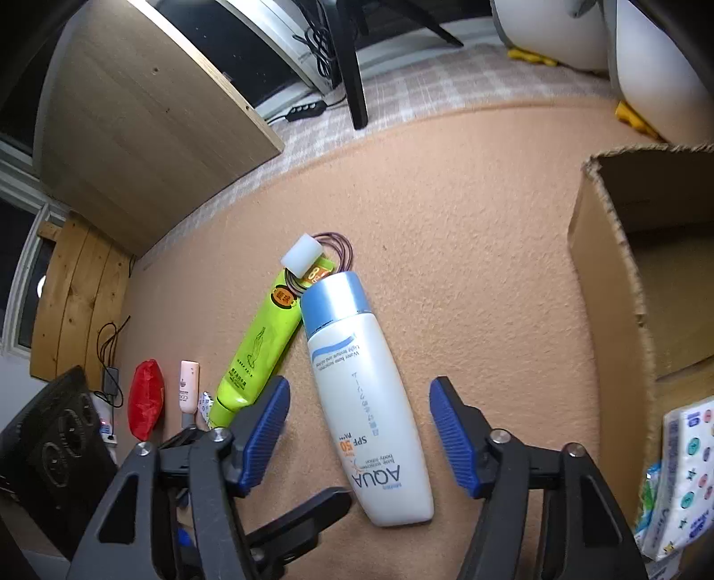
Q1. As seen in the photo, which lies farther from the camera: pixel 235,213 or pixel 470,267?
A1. Pixel 235,213

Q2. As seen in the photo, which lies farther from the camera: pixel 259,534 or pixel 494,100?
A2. Pixel 494,100

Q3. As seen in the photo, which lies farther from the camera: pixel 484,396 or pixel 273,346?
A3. Pixel 273,346

